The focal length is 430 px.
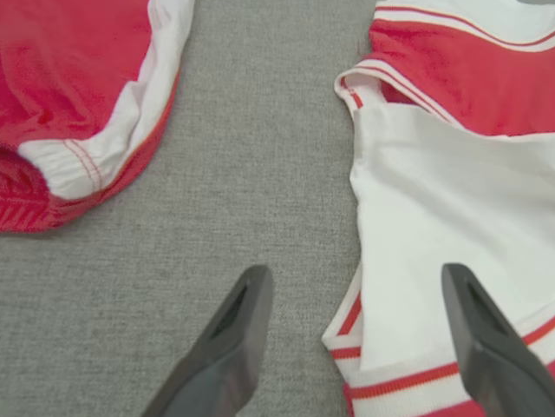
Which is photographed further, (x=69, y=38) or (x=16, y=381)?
(x=69, y=38)

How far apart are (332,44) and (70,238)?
0.168 m

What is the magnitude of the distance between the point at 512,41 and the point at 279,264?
21.0cm

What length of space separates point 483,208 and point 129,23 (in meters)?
0.187

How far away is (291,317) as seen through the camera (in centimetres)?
15.4

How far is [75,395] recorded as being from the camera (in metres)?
0.141

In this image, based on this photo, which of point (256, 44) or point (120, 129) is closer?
point (120, 129)

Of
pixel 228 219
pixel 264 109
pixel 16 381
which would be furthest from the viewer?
pixel 264 109

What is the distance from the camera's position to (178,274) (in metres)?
0.164

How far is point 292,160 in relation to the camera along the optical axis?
19.5cm

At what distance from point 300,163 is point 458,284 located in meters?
0.117

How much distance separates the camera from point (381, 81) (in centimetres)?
21.8

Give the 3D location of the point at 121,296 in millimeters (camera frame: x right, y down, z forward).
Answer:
(-54, 31, 160)

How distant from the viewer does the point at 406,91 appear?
0.678ft

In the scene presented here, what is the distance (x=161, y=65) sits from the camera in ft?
0.693

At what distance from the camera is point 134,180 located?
0.187 metres

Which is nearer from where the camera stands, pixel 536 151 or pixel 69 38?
pixel 536 151

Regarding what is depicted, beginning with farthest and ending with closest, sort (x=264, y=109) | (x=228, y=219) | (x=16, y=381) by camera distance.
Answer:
(x=264, y=109) → (x=228, y=219) → (x=16, y=381)

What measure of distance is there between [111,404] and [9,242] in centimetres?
7.3

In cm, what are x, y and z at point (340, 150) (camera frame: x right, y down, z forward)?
(2.9, -2.7, 19.8)

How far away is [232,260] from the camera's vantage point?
0.167 metres

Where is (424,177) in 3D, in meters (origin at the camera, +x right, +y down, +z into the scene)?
(0.062, -0.013, 0.172)

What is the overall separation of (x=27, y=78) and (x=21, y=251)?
0.075 meters
